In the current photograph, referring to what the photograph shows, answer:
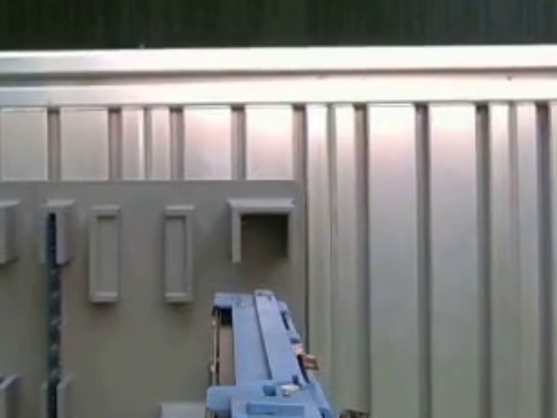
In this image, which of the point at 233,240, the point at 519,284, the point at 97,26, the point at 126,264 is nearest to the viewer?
the point at 233,240

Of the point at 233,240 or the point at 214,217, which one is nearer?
the point at 233,240

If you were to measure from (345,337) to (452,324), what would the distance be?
0.070 m

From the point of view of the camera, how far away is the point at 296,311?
47.0 cm

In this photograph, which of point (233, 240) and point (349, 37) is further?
point (349, 37)

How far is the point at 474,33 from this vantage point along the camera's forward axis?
4.253 ft

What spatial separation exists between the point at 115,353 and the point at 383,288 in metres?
0.177

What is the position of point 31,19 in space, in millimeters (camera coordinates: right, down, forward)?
(-437, -336, 1226)

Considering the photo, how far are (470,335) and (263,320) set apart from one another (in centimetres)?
30.1

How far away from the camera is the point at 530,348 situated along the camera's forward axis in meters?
0.490

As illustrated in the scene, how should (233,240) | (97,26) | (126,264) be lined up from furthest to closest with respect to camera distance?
(97,26) → (126,264) → (233,240)

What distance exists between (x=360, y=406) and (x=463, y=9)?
98.3cm

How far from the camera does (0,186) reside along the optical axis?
1.457ft

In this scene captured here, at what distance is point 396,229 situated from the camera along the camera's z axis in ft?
1.565

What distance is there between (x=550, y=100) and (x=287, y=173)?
0.589ft

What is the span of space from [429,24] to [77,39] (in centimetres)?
62.6

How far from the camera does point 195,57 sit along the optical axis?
45.7 centimetres

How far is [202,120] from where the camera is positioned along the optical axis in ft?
1.509

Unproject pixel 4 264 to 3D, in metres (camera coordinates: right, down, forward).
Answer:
(-0.174, 0.035, 0.448)

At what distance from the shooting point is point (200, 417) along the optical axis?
17.74 inches

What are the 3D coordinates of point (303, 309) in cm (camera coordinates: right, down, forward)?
(1.6, 6.4, 47.2)

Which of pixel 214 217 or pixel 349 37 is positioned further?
pixel 349 37

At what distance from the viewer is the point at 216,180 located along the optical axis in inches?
17.96
